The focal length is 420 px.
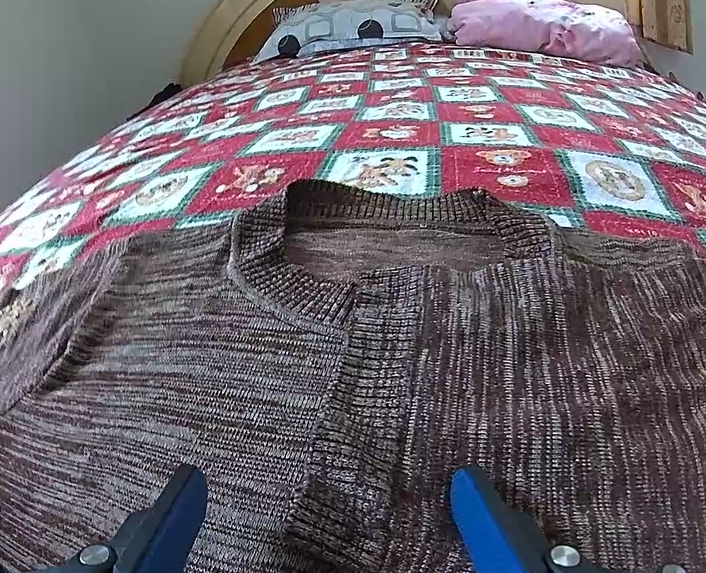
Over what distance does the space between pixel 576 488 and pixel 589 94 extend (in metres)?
0.610

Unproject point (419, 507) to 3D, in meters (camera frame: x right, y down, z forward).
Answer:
(0.019, 0.060, 0.102)

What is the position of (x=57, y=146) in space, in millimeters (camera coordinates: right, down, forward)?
(-1189, -646, 1337)

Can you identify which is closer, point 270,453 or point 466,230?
point 270,453

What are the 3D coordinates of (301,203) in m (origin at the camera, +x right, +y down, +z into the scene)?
(-0.029, -0.049, 0.237)

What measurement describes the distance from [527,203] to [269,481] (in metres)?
0.214

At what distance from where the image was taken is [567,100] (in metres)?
0.464

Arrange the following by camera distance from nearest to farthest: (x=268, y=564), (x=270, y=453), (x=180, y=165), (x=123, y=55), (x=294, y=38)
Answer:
1. (x=268, y=564)
2. (x=270, y=453)
3. (x=180, y=165)
4. (x=294, y=38)
5. (x=123, y=55)

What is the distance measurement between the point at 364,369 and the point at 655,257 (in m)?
0.154

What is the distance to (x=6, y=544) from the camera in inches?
3.70

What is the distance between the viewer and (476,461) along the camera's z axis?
108 millimetres

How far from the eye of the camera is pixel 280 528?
10.2 cm

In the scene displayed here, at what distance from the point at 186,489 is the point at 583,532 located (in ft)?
0.343

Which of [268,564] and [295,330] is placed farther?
[295,330]

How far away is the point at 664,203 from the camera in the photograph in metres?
0.236

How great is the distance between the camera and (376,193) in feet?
0.810

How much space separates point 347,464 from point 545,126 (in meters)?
0.386

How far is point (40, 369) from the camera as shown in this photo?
0.560 feet

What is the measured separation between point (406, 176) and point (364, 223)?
2.89 inches

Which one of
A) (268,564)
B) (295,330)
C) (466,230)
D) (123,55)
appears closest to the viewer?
(268,564)

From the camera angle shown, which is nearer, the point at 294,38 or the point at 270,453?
the point at 270,453

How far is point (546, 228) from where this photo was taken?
0.188 m

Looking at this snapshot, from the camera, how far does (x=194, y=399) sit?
0.476 feet
